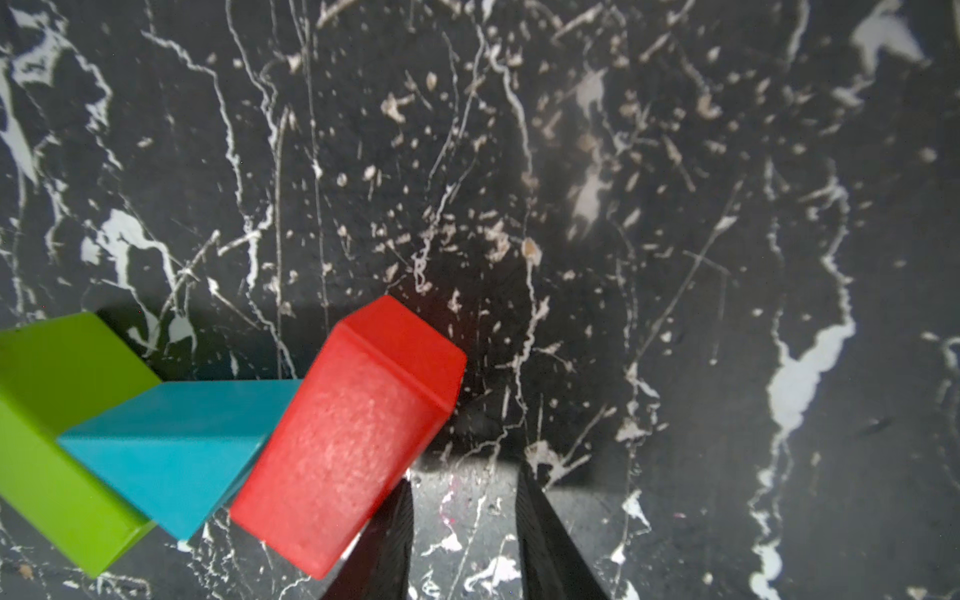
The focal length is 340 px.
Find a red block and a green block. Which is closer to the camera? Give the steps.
Red block: pixel (371, 407), depth ≈ 7.0 cm
Green block: pixel (71, 371), depth ≈ 9.4 cm
Compare the depths: 7.0 < 9.4
Answer: red block
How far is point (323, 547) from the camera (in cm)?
7.9
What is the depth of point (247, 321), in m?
0.102
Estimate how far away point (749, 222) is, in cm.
8.0
